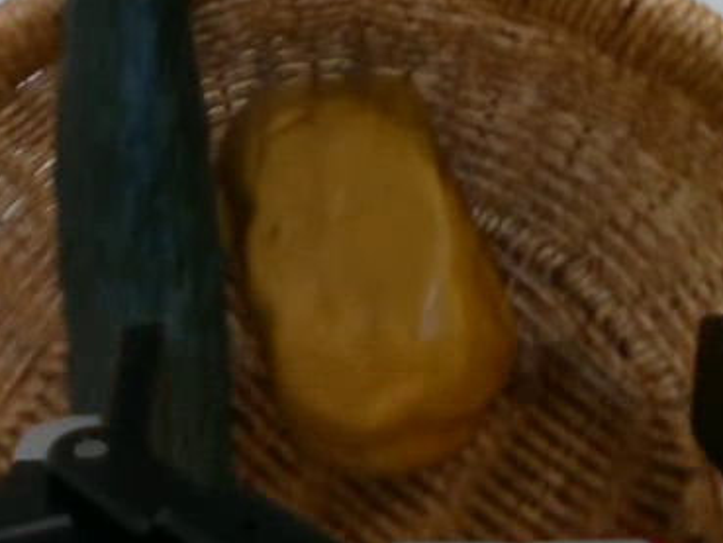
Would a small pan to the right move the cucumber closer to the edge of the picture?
Yes
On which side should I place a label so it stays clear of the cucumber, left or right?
Right
